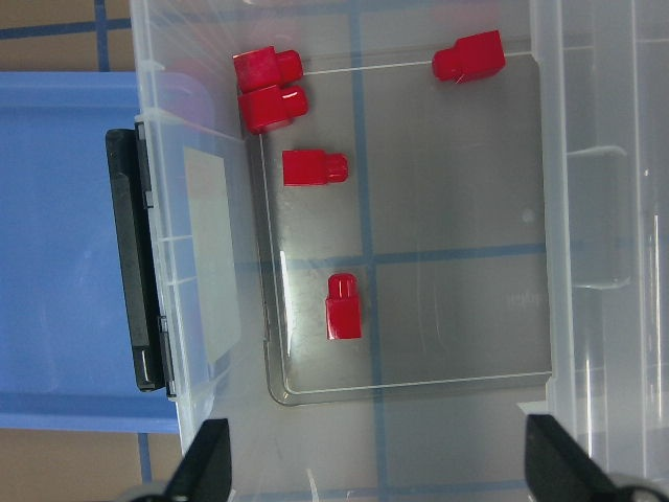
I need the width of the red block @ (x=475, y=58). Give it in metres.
0.04m, roughly.
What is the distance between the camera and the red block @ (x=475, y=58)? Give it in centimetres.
Maybe 42cm.
